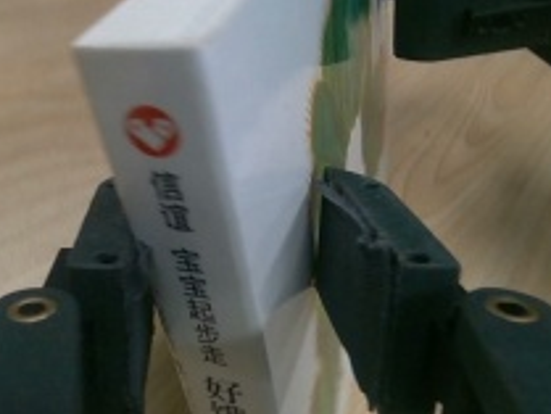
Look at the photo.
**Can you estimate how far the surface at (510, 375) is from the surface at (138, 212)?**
approximately 4.4 centimeters

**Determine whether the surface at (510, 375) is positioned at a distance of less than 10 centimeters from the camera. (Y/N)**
Y

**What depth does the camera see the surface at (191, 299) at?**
approximately 7.8 centimeters

